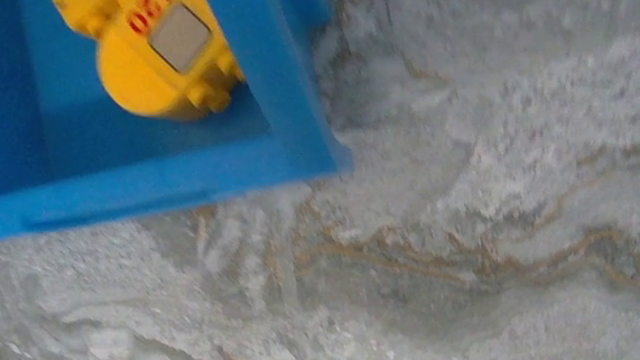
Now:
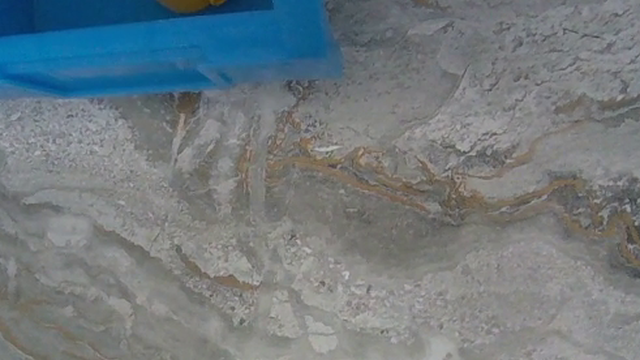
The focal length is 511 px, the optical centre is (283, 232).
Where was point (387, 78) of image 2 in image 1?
[399, 156]
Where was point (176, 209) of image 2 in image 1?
[211, 310]
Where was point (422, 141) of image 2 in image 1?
[446, 213]
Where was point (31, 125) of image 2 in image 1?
[59, 247]
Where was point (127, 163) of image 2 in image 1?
[156, 272]
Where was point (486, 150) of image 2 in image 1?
[513, 213]
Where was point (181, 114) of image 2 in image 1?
[201, 217]
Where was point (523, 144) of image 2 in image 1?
[550, 202]
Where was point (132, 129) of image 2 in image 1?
[155, 239]
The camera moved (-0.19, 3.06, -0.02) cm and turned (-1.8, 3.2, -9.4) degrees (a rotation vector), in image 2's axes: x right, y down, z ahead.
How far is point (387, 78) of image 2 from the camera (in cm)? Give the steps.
Same point in image 1: (399, 156)
Lens distortion: small
Without the rotation = (399, 156) rotated by (1.8, -3.2, 9.4) degrees = (382, 158)
Disparity in y = 158 - 78 = 80 px
Pixels from centre = 158 - 232 = -74 px
Depth = (focal length * move down - pixels from centre * move ahead) / disparity = (511 * 3.06 - (-74) * (-0.02)) / 80 = (1563.66 - 1.48) / 80 = 1562.18 / 80 = 19.5 cm
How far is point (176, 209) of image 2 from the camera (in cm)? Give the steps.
Same point in image 1: (211, 310)
Lens distortion: small
Without the rotation = (211, 310) rotated by (1.8, -3.2, 9.4) degrees = (172, 279)
Disparity in y = 279 - 209 = 70 px
Pixels from centre = 279 - 232 = 47 px
Depth = (focal length * move down - pixels from centre * move ahead) / disparity = (511 * 3.06 - 47 * (-0.02)) / 70 = (1563.66 - (-0.94)) / 70 = 1564.6 / 70 = 22.4 cm
